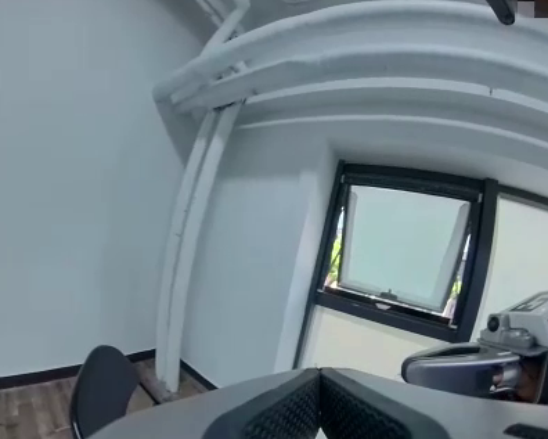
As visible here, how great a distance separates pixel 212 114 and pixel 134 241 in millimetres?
1057

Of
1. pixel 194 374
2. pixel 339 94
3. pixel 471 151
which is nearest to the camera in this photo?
pixel 471 151

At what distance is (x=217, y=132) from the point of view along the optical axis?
1.394 meters

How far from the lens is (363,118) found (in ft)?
3.632

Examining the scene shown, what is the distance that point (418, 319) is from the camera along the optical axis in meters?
0.914

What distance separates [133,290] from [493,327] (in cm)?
189.5

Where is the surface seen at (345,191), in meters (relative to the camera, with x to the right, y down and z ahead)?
(0.471, -0.199, 1.373)

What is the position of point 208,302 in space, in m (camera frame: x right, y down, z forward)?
(-0.479, 0.562, 1.392)

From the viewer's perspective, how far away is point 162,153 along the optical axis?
1.612m

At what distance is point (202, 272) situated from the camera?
1490 millimetres

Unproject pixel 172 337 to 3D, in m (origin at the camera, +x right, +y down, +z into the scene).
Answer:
(-0.702, 0.728, 1.203)

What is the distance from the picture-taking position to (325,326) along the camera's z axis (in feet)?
4.141

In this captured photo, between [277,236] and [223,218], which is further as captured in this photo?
[223,218]

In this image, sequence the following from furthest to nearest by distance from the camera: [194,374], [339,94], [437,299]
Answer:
[194,374]
[339,94]
[437,299]

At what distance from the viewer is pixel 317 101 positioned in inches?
49.68

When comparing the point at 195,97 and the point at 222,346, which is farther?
the point at 195,97

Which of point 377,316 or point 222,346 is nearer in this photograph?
point 377,316

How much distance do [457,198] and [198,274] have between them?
1.824 metres

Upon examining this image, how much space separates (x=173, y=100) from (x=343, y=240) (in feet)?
5.562

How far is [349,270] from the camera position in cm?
128.0

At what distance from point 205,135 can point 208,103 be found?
220 millimetres

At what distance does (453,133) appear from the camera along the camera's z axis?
2.658ft

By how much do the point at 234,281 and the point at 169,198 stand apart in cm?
91.0
